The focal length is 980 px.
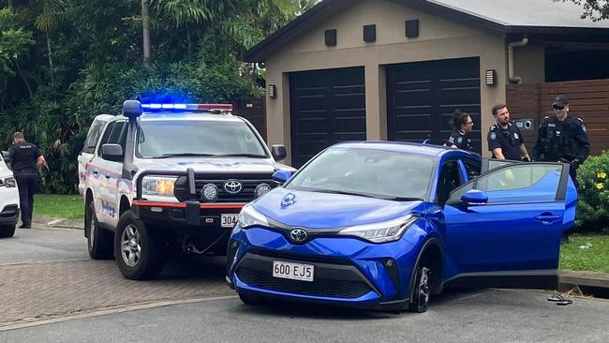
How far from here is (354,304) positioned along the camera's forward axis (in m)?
7.96

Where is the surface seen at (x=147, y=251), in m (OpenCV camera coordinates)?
(-1.66, 0.84, 10.29)

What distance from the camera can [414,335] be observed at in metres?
7.61

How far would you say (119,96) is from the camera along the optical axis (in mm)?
23016

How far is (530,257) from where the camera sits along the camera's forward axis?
888 cm

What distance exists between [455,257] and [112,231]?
5.02 metres

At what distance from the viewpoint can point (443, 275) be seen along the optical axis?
881cm

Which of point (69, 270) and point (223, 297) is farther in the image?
point (69, 270)

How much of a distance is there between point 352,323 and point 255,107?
15.0 metres

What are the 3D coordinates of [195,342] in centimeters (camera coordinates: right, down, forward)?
(-82, 129, 736)

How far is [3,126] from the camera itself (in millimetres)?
26969

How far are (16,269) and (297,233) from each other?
4893 mm

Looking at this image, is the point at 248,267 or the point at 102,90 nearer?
the point at 248,267

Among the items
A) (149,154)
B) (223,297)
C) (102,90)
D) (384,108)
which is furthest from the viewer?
(102,90)

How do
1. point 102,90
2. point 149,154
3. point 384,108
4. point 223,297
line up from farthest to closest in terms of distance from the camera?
point 102,90 > point 384,108 > point 149,154 > point 223,297

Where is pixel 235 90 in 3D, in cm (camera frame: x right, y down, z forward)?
(-162, -191, 2294)

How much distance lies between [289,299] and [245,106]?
49.4ft

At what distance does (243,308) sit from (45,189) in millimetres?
18796

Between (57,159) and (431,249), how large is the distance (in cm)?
1902

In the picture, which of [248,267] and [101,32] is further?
[101,32]

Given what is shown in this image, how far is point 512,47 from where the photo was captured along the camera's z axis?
58.3 ft

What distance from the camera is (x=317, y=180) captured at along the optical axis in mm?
9320

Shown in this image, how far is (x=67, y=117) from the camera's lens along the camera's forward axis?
25.6m
